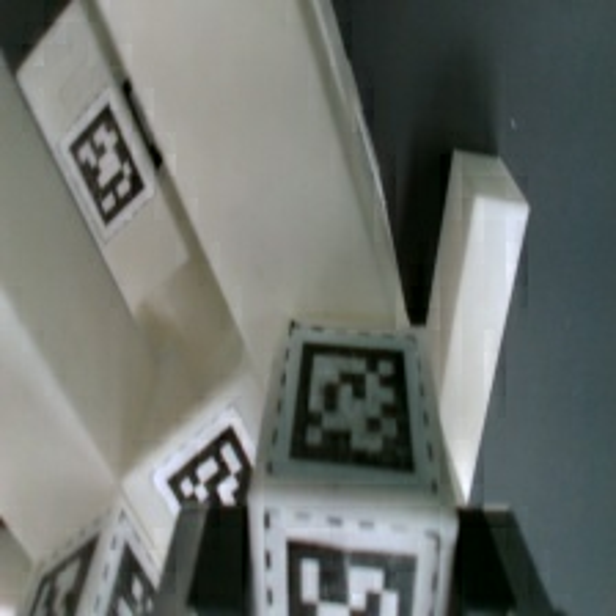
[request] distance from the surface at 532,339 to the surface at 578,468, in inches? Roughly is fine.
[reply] 2 in
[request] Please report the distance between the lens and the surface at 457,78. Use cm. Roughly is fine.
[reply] 18 cm
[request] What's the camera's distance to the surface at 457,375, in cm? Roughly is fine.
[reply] 18 cm
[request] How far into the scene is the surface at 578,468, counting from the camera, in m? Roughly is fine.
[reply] 0.24 m
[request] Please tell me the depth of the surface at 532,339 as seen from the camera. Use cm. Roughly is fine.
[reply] 21 cm
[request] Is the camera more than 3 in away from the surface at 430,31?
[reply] yes
